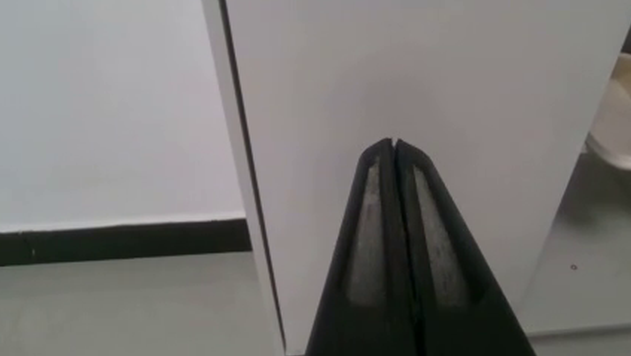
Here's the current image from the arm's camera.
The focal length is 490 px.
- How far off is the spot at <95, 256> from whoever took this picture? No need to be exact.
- 820 mm
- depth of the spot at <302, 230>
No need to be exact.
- 384 mm
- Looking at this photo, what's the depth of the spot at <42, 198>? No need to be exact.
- 755 mm
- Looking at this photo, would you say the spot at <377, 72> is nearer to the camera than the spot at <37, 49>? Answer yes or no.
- yes
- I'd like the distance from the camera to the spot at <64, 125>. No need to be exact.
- 675 mm
